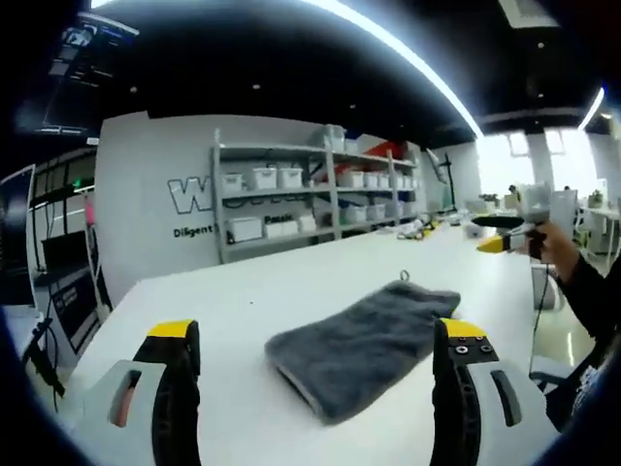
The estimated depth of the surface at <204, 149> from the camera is 2552 mm.
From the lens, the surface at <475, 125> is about 3048 mm away.
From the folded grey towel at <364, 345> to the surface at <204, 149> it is 3174 mm.
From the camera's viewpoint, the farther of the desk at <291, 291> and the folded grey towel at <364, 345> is the desk.
